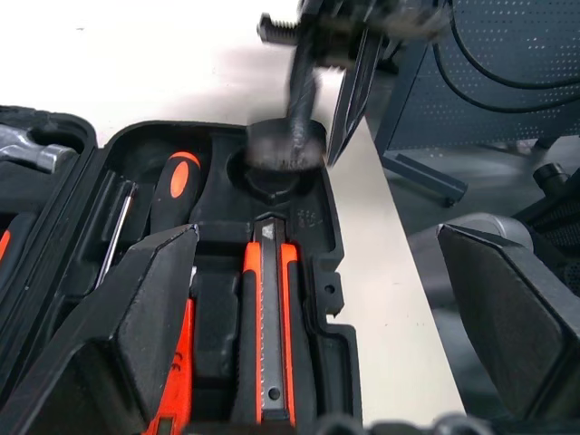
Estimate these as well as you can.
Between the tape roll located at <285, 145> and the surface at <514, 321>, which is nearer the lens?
That's the surface at <514, 321>.

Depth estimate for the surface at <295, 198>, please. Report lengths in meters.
About 0.217 m.

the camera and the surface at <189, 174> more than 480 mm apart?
no

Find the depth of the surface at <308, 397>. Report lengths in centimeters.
It's 15.0 cm away.

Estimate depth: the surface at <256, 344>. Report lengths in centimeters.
Depth: 16.1 cm.

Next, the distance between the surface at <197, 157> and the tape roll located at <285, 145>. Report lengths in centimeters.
approx 6.4 cm

